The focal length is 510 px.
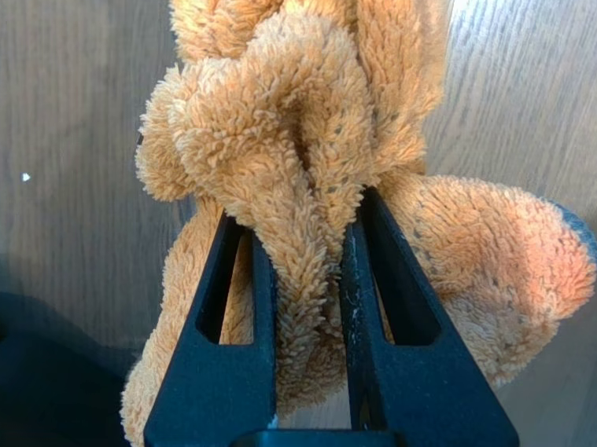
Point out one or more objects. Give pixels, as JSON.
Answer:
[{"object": "fluffy orange cloth", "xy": [290, 94]}]

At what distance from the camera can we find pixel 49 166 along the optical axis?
17.43 inches

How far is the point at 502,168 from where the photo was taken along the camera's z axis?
454mm

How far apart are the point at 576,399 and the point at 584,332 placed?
8.4 centimetres

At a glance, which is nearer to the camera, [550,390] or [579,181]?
[579,181]

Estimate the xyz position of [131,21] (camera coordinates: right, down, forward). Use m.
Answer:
(-0.137, -0.164, 0.389)

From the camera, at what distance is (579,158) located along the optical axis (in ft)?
1.45

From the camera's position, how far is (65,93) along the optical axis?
41.3 cm

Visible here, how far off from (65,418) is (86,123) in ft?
0.84

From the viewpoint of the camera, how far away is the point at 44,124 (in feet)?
1.39

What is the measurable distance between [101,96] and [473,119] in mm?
319

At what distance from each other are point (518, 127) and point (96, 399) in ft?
1.49

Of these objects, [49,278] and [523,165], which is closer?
[523,165]

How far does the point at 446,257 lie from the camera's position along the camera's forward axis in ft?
0.42

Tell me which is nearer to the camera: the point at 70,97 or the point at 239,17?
the point at 239,17

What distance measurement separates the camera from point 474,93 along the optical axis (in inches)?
16.75

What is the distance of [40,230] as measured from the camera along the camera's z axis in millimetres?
473

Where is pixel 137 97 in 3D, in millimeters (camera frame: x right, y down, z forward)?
(-140, -109, 417)
